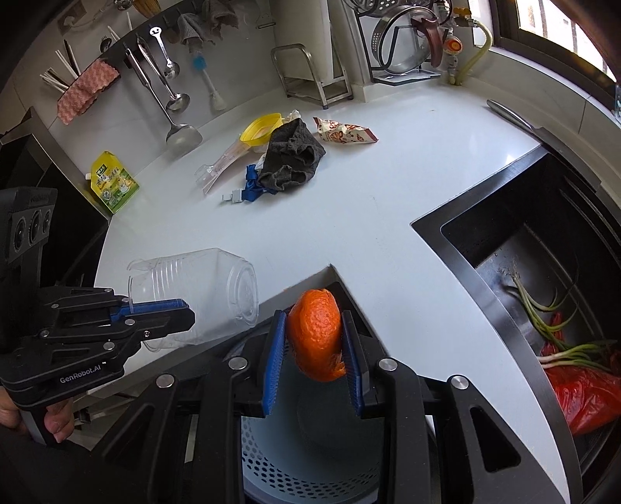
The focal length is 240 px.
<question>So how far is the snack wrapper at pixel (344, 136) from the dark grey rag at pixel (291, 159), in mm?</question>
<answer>93mm</answer>
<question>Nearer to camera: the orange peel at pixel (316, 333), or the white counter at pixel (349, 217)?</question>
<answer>the orange peel</answer>
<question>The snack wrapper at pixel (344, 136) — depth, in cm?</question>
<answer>32.7cm</answer>
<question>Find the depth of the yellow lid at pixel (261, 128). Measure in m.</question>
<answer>0.363m</answer>
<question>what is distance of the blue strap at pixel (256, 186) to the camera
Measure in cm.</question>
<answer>33.6cm</answer>
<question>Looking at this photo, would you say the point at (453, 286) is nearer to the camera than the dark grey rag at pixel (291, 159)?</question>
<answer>yes</answer>
